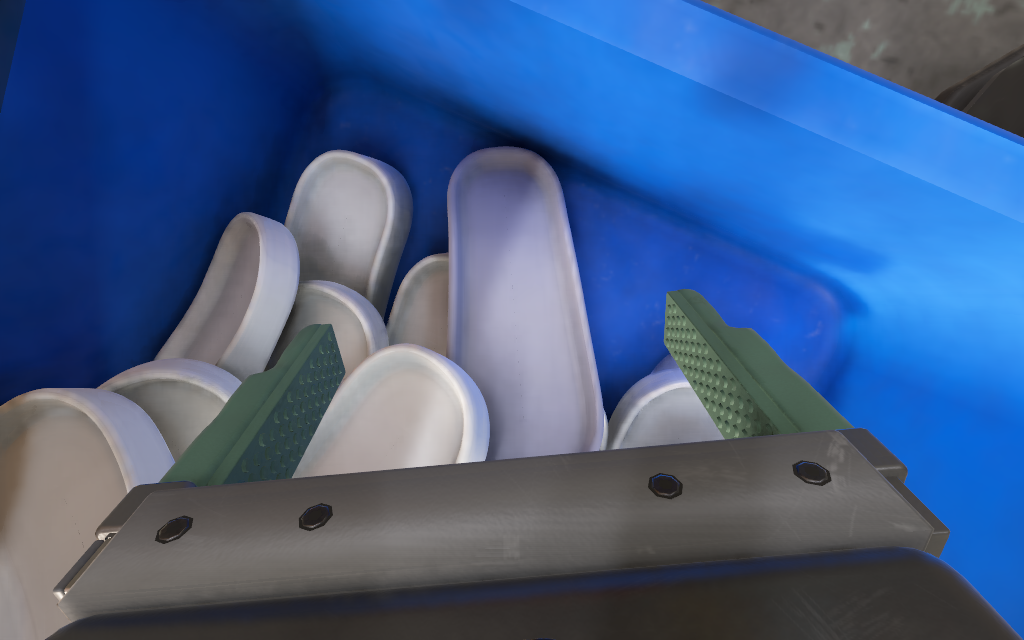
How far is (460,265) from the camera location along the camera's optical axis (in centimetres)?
32.1

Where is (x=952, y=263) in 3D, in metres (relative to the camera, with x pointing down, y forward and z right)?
(-0.028, 0.241, 0.221)

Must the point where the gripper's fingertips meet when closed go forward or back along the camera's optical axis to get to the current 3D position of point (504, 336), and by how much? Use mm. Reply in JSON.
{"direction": "forward", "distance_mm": 154}

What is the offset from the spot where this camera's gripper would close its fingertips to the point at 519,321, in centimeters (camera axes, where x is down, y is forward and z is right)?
(-0.3, 15.6, 0.9)

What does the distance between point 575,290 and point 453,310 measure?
0.081m

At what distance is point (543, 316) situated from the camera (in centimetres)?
32.1

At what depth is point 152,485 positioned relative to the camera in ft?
0.301

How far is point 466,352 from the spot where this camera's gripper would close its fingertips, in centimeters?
15.3

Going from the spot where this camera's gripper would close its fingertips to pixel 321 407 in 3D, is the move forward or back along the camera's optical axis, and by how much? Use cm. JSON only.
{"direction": "back", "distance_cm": 1.8}

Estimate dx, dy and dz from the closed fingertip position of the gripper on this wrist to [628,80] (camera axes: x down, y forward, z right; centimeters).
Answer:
(-10.9, 4.6, 5.5)

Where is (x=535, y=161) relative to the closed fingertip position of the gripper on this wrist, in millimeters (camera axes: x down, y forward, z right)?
(-120, 188, 21)

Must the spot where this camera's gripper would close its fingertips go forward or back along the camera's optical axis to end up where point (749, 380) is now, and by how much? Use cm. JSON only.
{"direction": "back", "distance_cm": 5.3}

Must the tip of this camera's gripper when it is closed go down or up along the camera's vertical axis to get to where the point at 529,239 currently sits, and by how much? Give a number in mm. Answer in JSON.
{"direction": "up", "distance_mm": 60}

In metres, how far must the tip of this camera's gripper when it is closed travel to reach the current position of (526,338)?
0.155

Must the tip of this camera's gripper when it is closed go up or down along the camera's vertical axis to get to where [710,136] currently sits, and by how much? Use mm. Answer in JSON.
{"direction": "up", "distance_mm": 91}

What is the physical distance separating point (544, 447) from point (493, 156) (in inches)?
8.28

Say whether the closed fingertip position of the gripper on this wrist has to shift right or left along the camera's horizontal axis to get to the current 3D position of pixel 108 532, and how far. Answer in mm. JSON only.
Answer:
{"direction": "left", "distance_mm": 66}

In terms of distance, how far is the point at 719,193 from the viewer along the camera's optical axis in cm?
29.2

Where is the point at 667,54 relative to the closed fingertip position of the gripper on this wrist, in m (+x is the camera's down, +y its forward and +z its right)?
(-0.107, 0.021, 0.064)

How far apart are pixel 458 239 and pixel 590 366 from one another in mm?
121
